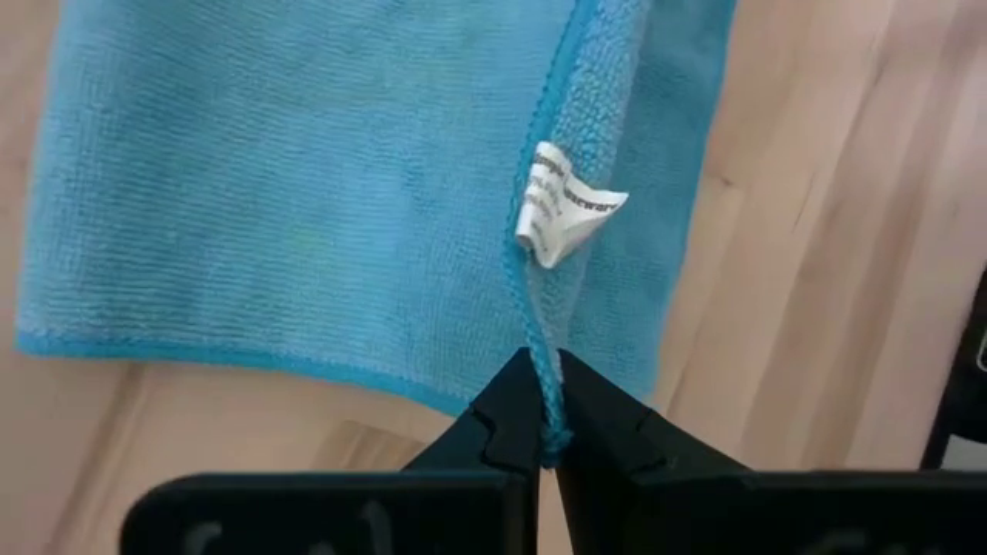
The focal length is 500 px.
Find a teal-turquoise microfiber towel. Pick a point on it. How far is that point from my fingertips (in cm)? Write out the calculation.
Where the fingertips would meet: pixel (543, 369), depth ≈ 11.0 cm
Teal-turquoise microfiber towel: pixel (289, 139), depth ≈ 14.9 cm
Forward = object depth - fingertip depth = 14.9 - 11.0 = 3.9 cm
Right of the fingertips ≈ -7.2 cm
Down from the fingertips ≈ -6.2 cm
Straight-line distance = √(forward² + right² + down²) = √(3.9² + (-7.2)² + (-6.2)²) = 10.3 cm
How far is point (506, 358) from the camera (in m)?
0.162
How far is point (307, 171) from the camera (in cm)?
15.1
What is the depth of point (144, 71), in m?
0.131
